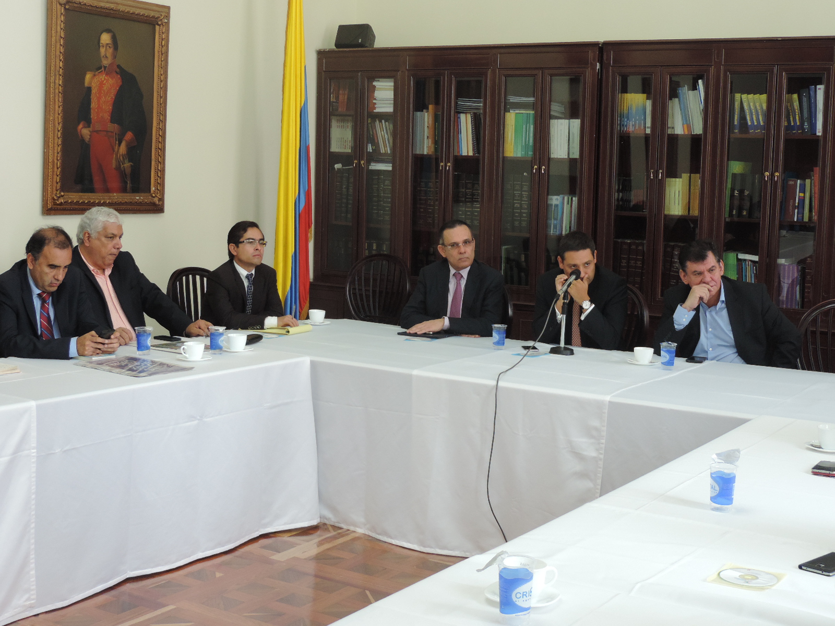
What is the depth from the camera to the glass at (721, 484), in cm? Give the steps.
Edges: (723, 462), (718, 511)
Actual size across the line of sight ~ 12.5 cm
Size in pixels = sqrt((723 - 718)**2 + (511 - 462)**2) = 49 px
Focal length ~ 1210 px
Depth = focal length * actual size / size in pixels = 1210 * 12.5 / 49 = 308.7 cm
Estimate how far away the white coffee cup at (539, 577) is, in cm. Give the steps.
Edges: (506, 553), (544, 589)
Actual size across the line of sight ~ 10.4 cm
Size in pixels = sqrt((544 - 506)**2 + (589 - 553)**2) = 52 px
Depth = focal length * actual size / size in pixels = 1210 * 10.4 / 52 = 242.0 cm
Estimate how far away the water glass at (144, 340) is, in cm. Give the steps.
Edges: (143, 326), (143, 352)
Actual size across the line of sight ~ 11.4 cm
Size in pixels = 352 - 326 = 26 px
Depth = focal length * actual size / size in pixels = 1210 * 11.4 / 26 = 530.5 cm
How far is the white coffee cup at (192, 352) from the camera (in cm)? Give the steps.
Edges: (180, 350), (203, 350)
Actual size across the line of sight ~ 9.9 cm
Size in pixels = 203 - 180 = 23 px
Depth = focal length * actual size / size in pixels = 1210 * 9.9 / 23 = 520.8 cm
